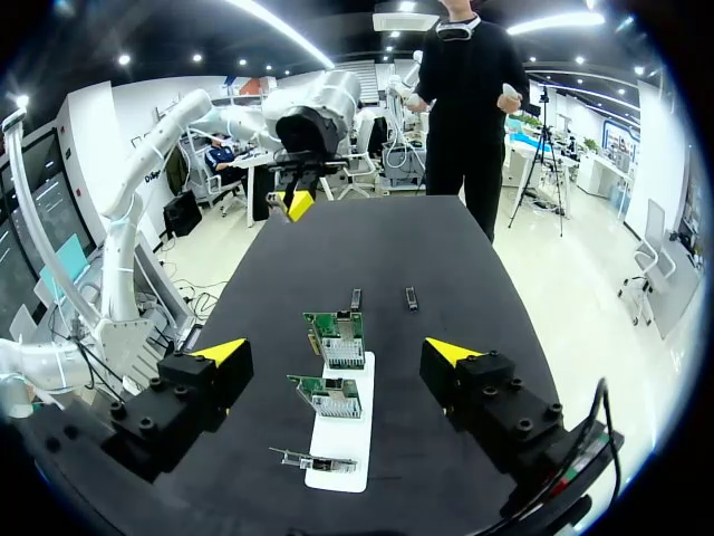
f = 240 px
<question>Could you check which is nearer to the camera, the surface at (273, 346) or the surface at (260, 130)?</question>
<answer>the surface at (273, 346)</answer>
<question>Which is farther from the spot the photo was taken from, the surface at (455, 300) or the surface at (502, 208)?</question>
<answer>the surface at (502, 208)</answer>
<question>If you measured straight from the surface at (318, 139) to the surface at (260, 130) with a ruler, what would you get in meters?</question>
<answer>0.250 m</answer>
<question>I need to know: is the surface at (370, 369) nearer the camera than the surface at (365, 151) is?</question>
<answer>yes</answer>
